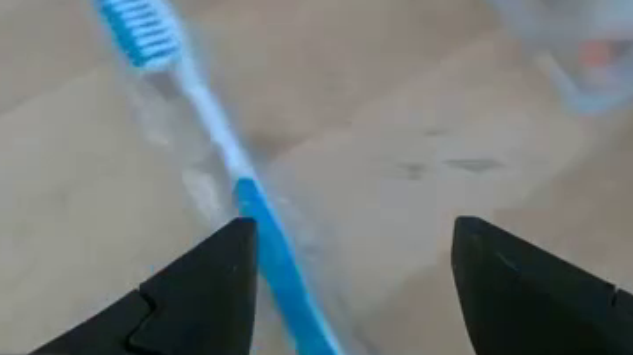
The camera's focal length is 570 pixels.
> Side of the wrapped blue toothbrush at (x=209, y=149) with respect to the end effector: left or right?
Left, as far as I can tell.
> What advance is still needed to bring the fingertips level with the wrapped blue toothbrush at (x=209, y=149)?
45 mm more.
